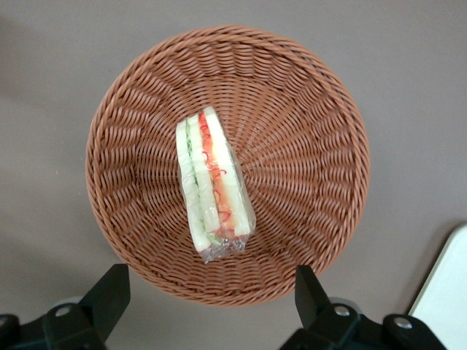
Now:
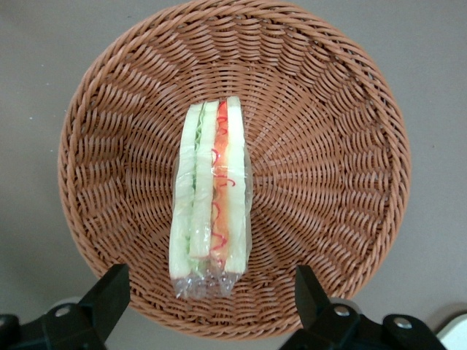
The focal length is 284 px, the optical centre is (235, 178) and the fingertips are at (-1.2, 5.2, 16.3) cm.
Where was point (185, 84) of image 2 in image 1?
[168, 108]
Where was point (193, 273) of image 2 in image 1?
[213, 243]
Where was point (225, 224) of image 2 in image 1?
[226, 202]
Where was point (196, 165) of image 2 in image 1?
[194, 167]
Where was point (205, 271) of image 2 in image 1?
[220, 239]
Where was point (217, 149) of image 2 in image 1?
[206, 150]
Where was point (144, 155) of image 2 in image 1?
[152, 174]
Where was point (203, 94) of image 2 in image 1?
[185, 112]
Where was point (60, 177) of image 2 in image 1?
[94, 208]
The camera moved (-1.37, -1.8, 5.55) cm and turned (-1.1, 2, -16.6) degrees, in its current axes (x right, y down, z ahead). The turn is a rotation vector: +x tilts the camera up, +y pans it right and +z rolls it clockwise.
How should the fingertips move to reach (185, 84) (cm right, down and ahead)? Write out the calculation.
Same point in image 1: (168, 108)
Lens distortion: small
With the camera's turn undone = (168, 108) rotated by (1.1, -2, 16.6) degrees = (181, 84)
Disparity in x = 181 - 185 = -4 px, too small to triangulate
Estimated depth ≈ 26.1 cm
Right of the camera = (x - centre x) × depth / focal length = (185 - 235) × 26.1 / 284 = -4.6 cm
Down from the camera = (y - centre y) × depth / focal length = (84 - 178) × 26.1 / 284 = -8.6 cm
From the fingertips = (right, down, depth) - fingertips = (-4.6, -8.6, 26.1) - (-1.2, 5.2, 16.3) = (-3.4, -13.8, 9.8) cm
Between the fingers? no
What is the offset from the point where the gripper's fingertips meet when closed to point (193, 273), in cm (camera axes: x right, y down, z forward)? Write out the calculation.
Same point in image 1: (213, 243)
Lens distortion: small
With the camera's turn undone = (213, 243) rotated by (1.1, -2, 16.6) degrees = (186, 227)
Disparity in y = 227 - 273 = -46 px
Pixels from centre = 227 - 178 = 49 px
Depth = (focal length × move down - pixels from centre × move ahead) / disparity = (284 × (-1.8) - 49 × 5.55) / (-46) = (-511.2 - 271.95) / (-46) = -783.15 / (-46) = 17.0 cm
Right of the camera = (x - centre x) × depth / focal length = (193 - 235) × 17.0 / 284 = -2.5 cm
Down from the camera = (y - centre y) × depth / focal length = (273 - 178) × 17.0 / 284 = 5.7 cm
From the fingertips = (right, down, depth) - fingertips = (-2.5, 5.7, 17.0) - (-1.2, 5.2, 16.3) = (-1.3, 0.5, 0.7) cm
Between the fingers? maybe
